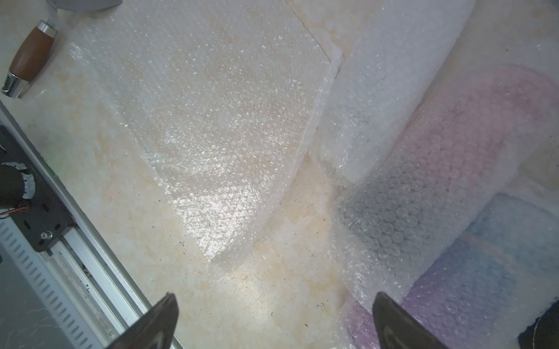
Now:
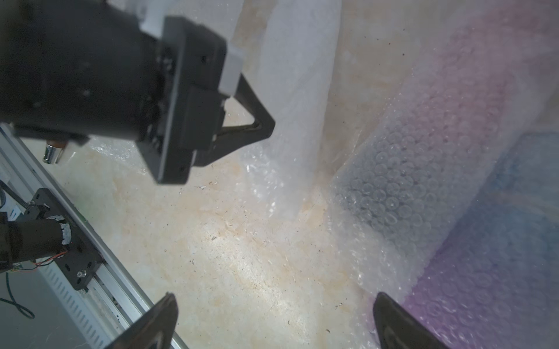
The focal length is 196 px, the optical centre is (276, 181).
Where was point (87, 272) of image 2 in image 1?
[53, 234]
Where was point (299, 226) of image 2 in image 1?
[298, 230]
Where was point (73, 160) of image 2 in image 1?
[43, 100]
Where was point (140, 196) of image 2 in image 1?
[129, 163]
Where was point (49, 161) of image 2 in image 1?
[9, 94]
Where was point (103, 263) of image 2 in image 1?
[74, 226]
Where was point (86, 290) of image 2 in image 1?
[48, 253]
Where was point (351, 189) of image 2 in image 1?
[362, 216]
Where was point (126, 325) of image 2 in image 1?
[97, 297]
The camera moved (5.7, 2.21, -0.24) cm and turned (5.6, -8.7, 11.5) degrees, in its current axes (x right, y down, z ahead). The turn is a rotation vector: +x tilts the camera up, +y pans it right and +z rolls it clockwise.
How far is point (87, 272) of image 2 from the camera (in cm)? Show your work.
In image 1: (53, 234)
Lens distortion: small, but non-square pixels can throw off triangulation
Estimated depth: about 33.6 cm
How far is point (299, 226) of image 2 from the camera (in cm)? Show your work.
In image 1: (298, 230)
Lens distortion: small
Corrected for the turn = (298, 230) rotated by (-5.6, 8.7, -11.5) degrees = (342, 244)
Shift in x = 342 - 299 = 43 px
Pixels from centre = 342 - 276 = 66 px
Depth = (focal length * move right - pixels from centre * move ahead) / shift = (196 * 5.7 - 66 * (-0.24)) / 43 = (1117.2 - (-15.84)) / 43 = 1133.04 / 43 = 26.3 cm
